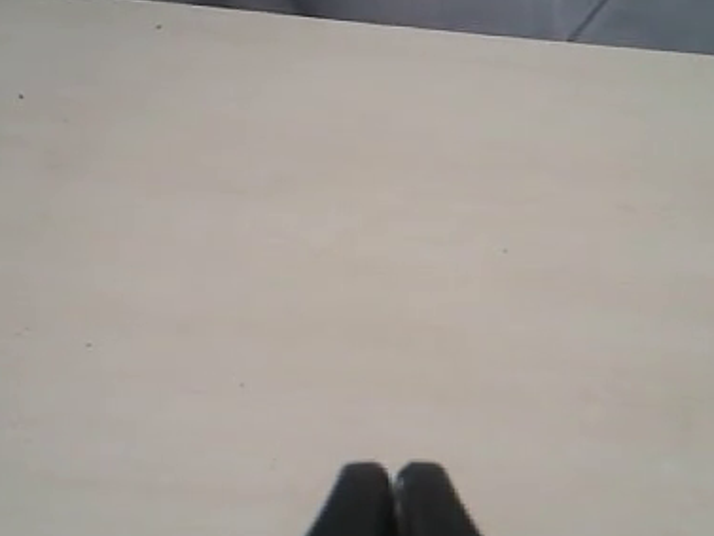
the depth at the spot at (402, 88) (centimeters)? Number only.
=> 57.5
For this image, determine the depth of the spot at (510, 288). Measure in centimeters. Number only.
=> 41.9
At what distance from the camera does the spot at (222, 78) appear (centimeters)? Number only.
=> 56.9
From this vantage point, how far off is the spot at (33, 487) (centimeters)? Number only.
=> 31.9
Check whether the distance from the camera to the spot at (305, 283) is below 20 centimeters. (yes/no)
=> No.
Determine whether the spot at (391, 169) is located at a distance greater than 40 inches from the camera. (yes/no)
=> No.
